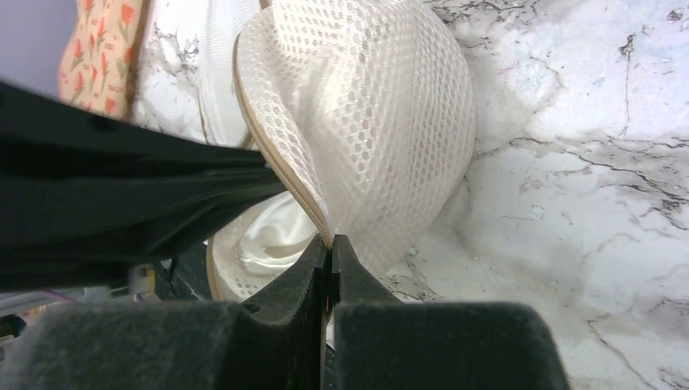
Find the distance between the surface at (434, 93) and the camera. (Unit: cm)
The surface at (434, 93) sits about 16.4 cm away.
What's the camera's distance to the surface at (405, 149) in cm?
Approximately 15.6 cm.
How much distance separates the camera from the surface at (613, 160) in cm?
It's roughly 16.1 cm from the lens.
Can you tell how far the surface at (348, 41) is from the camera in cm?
Depth: 14.7 cm.
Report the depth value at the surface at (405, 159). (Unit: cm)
Close to 15.7 cm.
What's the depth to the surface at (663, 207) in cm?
15.2 cm or so.
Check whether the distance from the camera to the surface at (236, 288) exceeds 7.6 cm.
Yep.
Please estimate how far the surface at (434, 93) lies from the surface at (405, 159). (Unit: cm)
3.6 cm or so.
